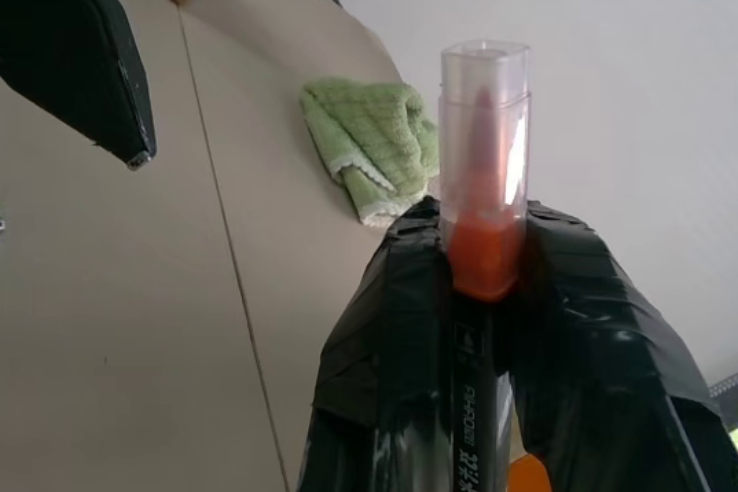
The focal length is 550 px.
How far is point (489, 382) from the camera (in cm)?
7.5
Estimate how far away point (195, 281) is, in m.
0.249
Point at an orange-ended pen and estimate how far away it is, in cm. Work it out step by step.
Pixel: (485, 95)
Edge pixels: (477, 298), (487, 41)
Span in the image = √((487 - 477)² + (298 - 41)²) = 257 px
Actual span ≈ 3.5 cm
Depth = focal length × actual span / span in the image = 550 × 3.5 / 257 = 7.5 cm
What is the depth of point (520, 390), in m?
0.073
